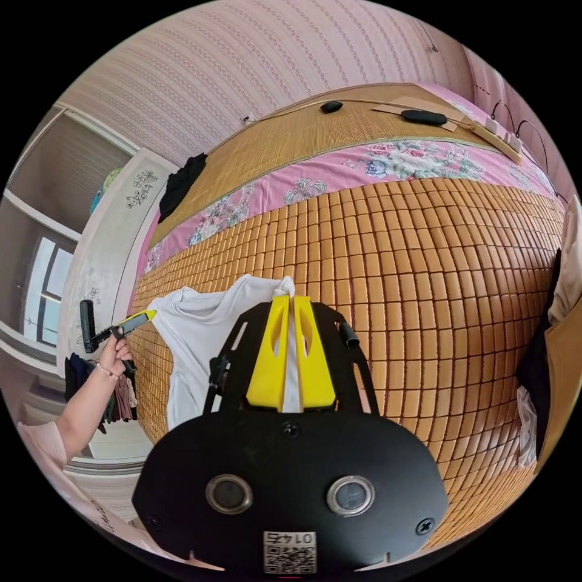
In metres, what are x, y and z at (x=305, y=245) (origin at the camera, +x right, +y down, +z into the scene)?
(0.021, -0.085, 0.274)

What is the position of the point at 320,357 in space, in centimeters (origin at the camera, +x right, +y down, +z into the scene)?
(1.3, 2.8, 7.5)

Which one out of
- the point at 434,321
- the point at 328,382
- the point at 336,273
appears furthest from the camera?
the point at 336,273

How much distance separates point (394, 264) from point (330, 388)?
0.666ft

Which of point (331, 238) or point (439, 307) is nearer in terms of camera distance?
point (439, 307)

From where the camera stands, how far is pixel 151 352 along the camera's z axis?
0.47 metres

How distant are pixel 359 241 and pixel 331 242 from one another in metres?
0.04

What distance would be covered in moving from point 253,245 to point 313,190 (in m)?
0.17

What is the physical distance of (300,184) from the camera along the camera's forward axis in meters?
0.33

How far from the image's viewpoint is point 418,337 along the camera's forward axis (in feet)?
0.55

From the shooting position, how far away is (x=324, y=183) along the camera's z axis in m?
0.30

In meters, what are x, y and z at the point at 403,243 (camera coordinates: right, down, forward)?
(0.155, -0.075, 0.202)

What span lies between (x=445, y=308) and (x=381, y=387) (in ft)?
0.41

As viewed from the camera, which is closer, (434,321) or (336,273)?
(434,321)

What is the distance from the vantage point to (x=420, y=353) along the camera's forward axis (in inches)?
6.39

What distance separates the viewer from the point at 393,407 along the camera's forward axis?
15.9 centimetres

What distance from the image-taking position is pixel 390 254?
208 mm

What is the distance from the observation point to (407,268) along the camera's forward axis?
0.19 meters

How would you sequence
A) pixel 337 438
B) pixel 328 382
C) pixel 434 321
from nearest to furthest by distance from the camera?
pixel 337 438
pixel 328 382
pixel 434 321

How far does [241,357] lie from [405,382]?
196 millimetres

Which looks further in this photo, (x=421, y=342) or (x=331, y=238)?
(x=331, y=238)

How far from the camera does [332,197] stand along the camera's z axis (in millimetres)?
277

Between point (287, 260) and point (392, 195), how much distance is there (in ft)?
0.70
